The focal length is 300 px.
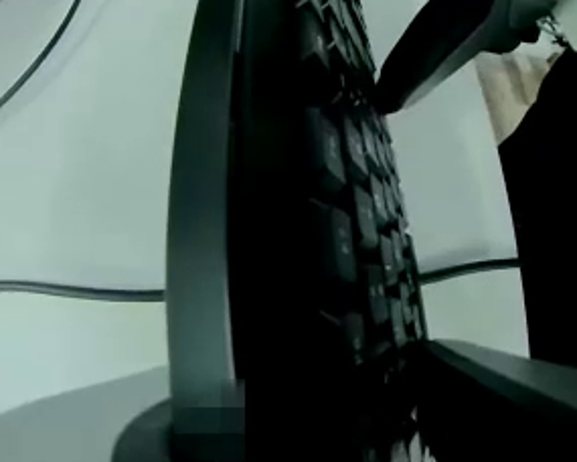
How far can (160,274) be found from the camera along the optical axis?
0.168 meters

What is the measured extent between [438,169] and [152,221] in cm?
17.7

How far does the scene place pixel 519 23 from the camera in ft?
0.339

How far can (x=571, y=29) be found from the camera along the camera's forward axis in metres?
0.082

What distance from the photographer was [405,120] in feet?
0.610

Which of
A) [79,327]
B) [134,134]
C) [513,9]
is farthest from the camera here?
[134,134]

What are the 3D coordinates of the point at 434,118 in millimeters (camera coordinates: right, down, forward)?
(100, -79, 187)

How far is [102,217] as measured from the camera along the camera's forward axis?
0.173 metres

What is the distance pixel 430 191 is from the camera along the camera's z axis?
0.577ft

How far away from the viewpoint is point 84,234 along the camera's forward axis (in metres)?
0.171

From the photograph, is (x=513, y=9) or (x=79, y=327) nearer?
(x=513, y=9)

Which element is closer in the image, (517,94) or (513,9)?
(513,9)

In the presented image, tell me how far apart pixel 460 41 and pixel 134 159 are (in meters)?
0.195

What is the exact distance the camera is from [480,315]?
160 mm

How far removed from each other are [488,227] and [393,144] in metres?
0.084

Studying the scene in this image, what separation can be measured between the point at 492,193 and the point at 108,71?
28.5 centimetres

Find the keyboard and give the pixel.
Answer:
(349, 272)

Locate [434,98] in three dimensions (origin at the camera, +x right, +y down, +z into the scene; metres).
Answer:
(0.104, -0.096, 0.191)
